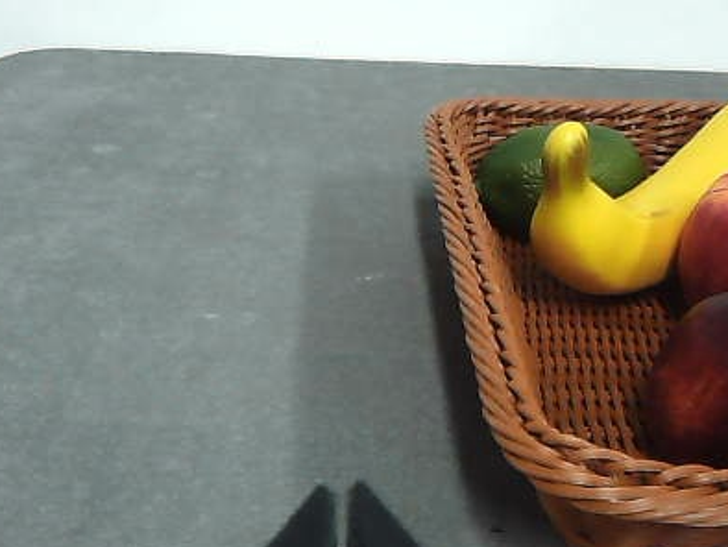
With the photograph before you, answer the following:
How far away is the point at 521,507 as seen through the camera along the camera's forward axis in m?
0.28

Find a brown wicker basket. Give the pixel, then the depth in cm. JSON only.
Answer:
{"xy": [533, 420], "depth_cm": 22.5}

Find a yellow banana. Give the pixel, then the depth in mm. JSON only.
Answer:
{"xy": [662, 196], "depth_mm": 371}

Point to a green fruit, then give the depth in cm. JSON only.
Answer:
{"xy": [523, 169], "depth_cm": 40.1}

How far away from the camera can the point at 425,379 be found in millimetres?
338

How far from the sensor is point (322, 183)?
0.49 m

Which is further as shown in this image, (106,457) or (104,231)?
(104,231)

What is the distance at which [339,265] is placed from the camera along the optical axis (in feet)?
1.36

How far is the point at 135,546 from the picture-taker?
0.26m

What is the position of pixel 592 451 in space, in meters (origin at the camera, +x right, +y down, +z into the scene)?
(0.058, 0.046, 0.215)

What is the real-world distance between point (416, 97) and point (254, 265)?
28.2 centimetres

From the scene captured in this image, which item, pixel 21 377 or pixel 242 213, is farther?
pixel 242 213

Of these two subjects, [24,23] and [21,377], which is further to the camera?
[24,23]

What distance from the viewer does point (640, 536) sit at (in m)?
0.23

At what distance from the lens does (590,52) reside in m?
0.72

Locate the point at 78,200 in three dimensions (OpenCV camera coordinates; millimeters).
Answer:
(-156, -40, 458)

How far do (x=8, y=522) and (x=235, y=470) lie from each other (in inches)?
2.91

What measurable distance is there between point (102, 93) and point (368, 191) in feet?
0.80

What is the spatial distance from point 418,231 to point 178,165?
0.522 ft

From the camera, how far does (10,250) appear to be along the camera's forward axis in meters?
0.41
